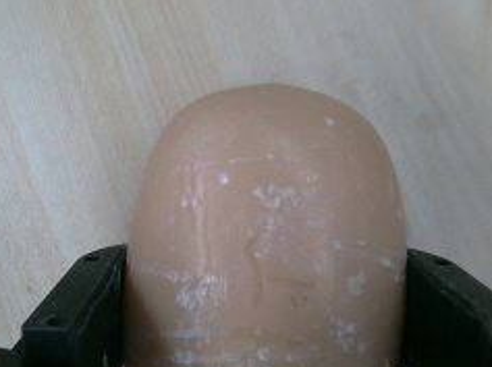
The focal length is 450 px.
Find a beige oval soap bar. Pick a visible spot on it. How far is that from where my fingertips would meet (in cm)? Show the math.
Where the fingertips would meet: pixel (250, 268), depth: about 11.2 cm
Beige oval soap bar: pixel (266, 249), depth: about 7.4 cm
Forward = object depth - fingertip depth = 7.4 - 11.2 = -3.8 cm
Right of the fingertips: about 0.0 cm
Down from the fingertips: about -0.5 cm
Total distance = sqrt(forward^2 + right^2 + down^2) = sqrt((-3.8)^2 + 0.0^2 + (-0.5)^2) = 3.8 cm
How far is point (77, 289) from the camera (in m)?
0.077
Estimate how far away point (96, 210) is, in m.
0.124
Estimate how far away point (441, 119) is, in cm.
12.6
